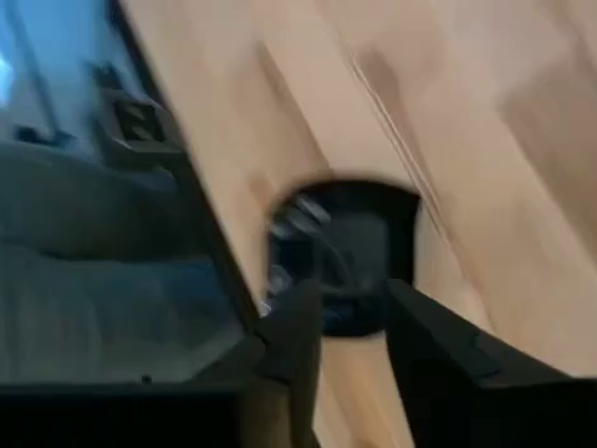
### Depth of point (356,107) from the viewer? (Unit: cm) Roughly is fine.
Roughly 23 cm.

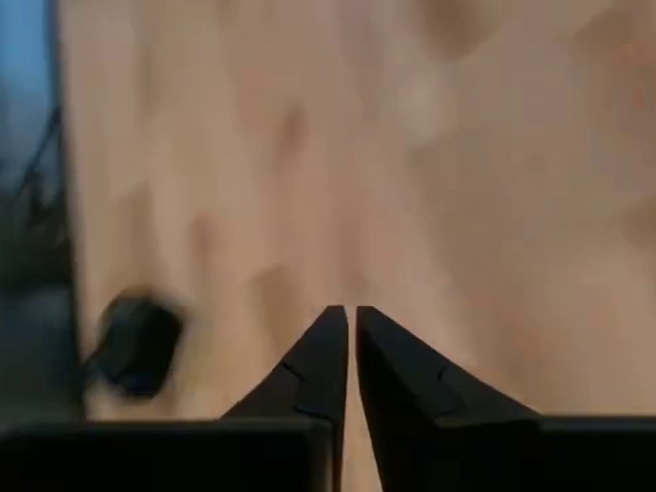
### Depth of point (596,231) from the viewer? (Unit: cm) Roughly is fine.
Roughly 25 cm.

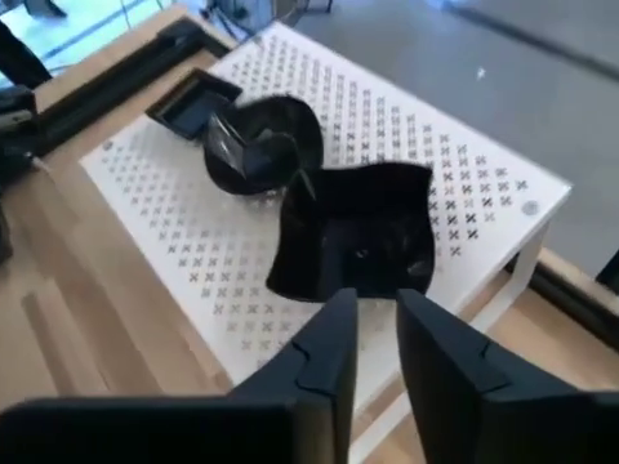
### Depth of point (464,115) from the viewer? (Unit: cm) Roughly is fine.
Roughly 162 cm.

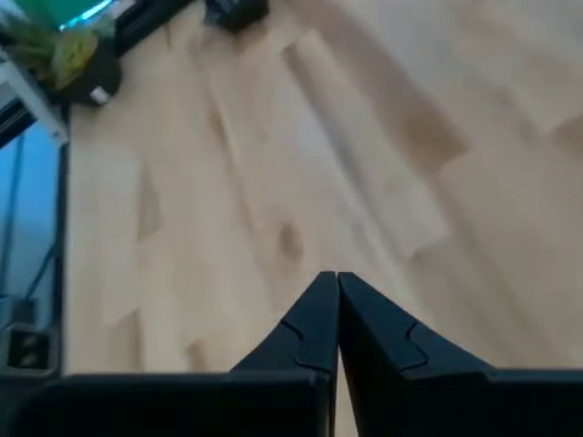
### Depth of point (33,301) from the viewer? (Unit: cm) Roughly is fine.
Roughly 41 cm.

